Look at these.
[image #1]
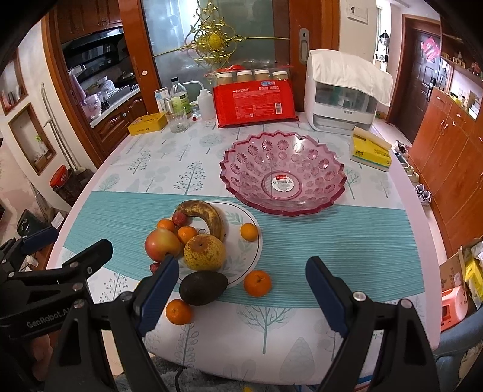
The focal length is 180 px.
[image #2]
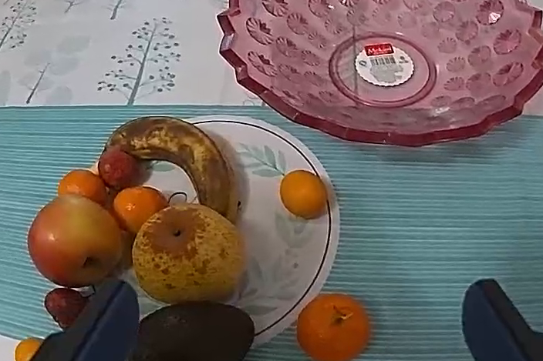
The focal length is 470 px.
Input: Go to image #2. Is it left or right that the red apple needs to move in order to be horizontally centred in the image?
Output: Right.
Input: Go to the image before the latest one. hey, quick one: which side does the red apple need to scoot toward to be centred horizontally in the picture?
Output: Right.
